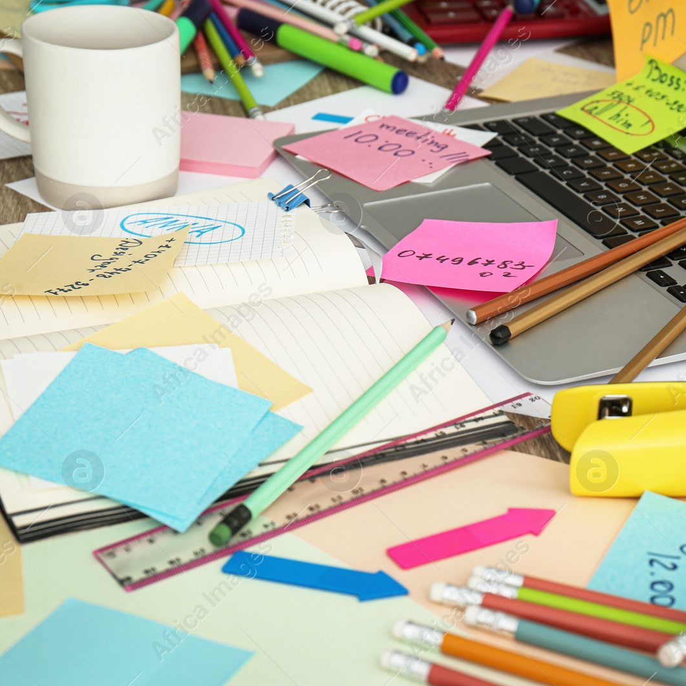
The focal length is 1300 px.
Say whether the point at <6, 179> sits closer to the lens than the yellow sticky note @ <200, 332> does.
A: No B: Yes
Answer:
A
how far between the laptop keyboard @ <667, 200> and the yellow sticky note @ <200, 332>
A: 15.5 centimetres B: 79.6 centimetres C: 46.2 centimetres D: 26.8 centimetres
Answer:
D
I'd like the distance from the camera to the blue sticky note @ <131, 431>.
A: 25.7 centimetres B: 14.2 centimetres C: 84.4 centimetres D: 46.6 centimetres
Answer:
D
